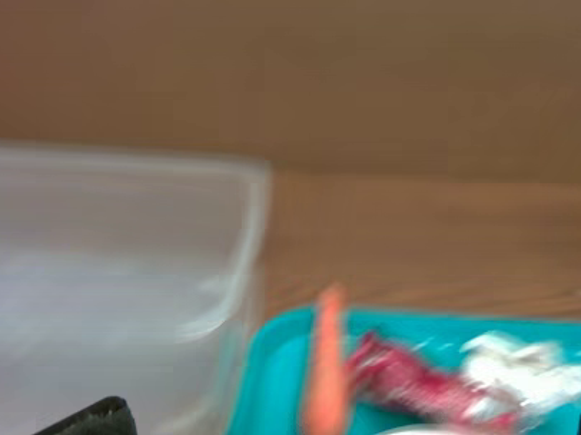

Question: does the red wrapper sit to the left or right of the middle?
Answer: Right

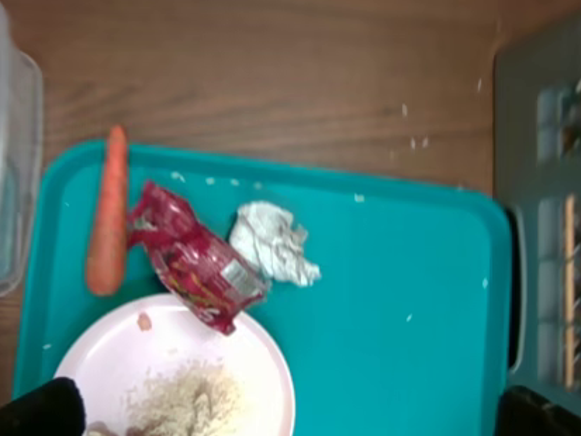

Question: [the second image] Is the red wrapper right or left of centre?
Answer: Left

